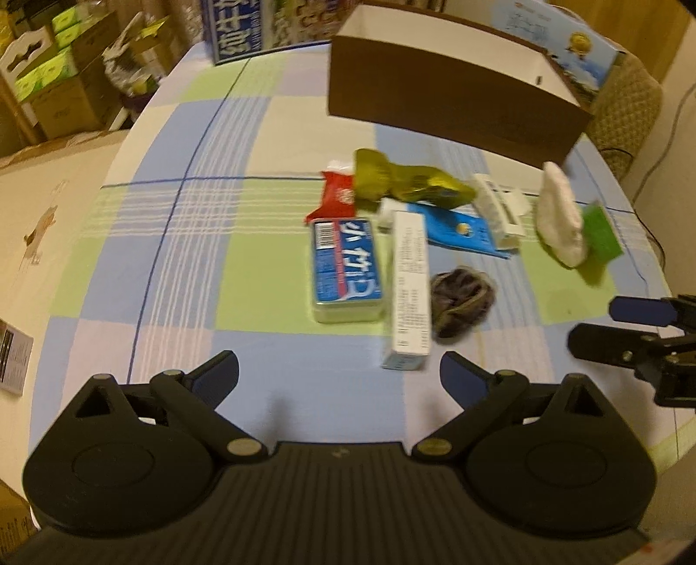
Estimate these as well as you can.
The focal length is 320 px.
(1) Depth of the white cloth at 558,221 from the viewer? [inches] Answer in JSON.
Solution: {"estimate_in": 11.1}
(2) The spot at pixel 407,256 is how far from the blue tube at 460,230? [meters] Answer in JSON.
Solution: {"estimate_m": 0.092}
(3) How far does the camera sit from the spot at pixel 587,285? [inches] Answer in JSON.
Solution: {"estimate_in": 11.7}
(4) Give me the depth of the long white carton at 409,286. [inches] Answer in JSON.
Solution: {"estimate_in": 9.5}
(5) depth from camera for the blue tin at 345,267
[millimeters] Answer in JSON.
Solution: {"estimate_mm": 250}
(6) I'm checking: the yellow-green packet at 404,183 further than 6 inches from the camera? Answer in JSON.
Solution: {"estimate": true}
